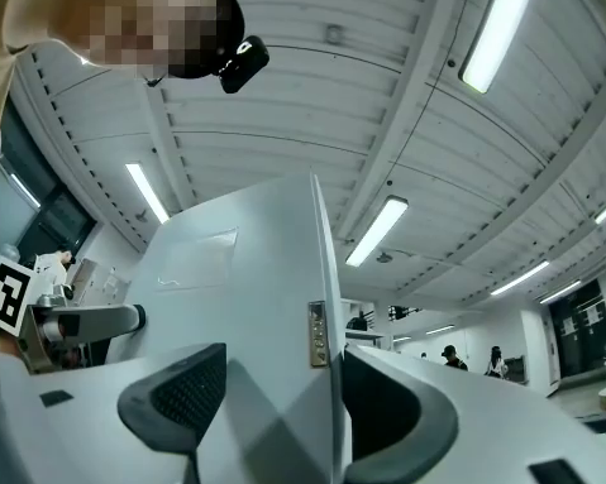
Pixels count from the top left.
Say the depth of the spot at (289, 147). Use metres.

I'd estimate 1.741 m.

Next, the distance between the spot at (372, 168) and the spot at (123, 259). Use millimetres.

Somewhere around 4966 mm.

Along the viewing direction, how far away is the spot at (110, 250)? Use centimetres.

It's 281.5 cm away.

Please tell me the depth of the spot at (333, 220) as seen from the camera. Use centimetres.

Approximately 252.4 cm.

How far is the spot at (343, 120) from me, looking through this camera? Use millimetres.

1489 mm.

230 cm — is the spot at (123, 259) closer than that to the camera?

No.

